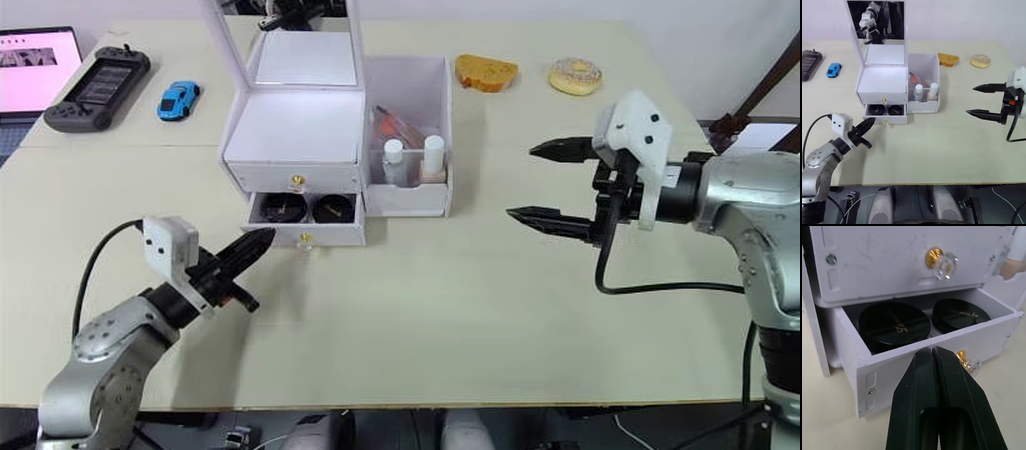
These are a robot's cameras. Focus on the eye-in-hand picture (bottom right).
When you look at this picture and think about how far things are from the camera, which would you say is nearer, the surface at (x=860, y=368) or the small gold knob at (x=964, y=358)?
the surface at (x=860, y=368)
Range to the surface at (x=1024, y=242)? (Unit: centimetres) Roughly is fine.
22cm
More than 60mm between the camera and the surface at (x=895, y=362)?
yes
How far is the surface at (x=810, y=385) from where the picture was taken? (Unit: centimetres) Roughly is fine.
13cm
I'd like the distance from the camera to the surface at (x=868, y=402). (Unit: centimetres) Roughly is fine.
10cm
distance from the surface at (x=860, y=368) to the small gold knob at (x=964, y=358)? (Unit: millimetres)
78mm
